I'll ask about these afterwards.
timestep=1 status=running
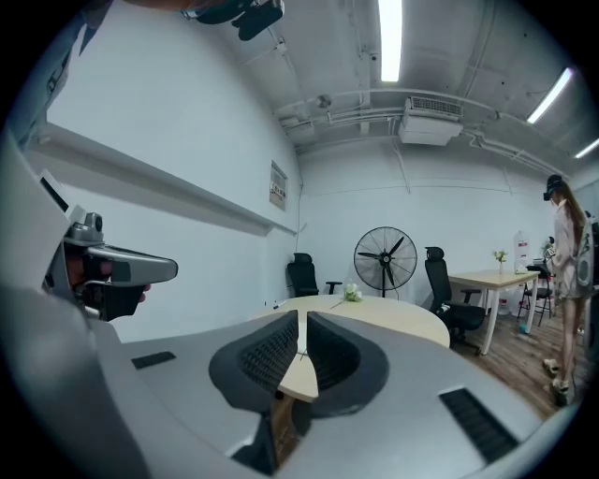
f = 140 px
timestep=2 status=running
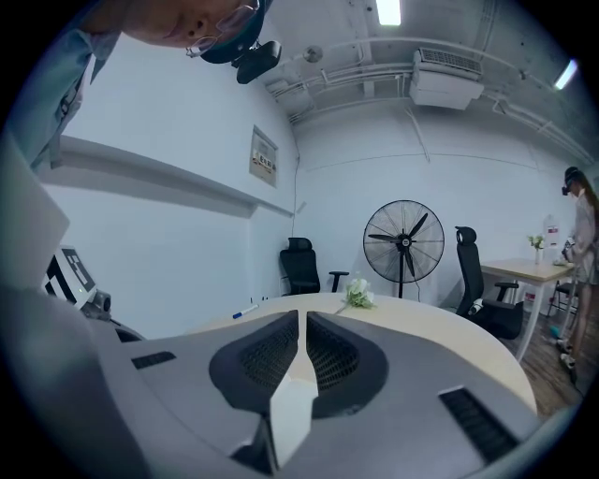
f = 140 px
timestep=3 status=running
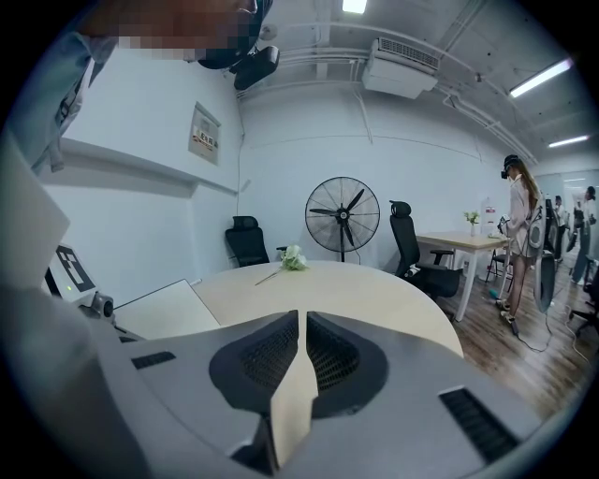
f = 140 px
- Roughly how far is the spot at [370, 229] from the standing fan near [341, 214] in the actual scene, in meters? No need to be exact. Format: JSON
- {"value_m": 0.4}
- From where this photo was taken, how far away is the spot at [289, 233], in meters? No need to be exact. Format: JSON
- {"value_m": 1.8}
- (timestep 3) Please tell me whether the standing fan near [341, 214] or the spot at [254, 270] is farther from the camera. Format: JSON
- {"value": "standing fan near [341, 214]"}
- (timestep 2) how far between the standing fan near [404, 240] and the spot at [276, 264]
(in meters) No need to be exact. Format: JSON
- {"value_m": 1.3}
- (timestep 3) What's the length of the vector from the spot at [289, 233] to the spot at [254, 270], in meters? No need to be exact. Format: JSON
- {"value_m": 1.1}
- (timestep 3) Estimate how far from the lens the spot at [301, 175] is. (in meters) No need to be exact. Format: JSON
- {"value_m": 1.8}
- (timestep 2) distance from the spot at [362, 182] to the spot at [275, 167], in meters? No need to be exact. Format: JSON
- {"value_m": 1.1}
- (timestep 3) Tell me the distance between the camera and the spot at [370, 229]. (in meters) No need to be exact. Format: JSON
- {"value_m": 1.4}
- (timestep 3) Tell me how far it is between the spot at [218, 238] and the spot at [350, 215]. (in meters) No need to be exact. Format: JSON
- {"value_m": 1.4}
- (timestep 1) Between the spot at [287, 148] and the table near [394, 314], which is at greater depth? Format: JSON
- {"value": "spot at [287, 148]"}
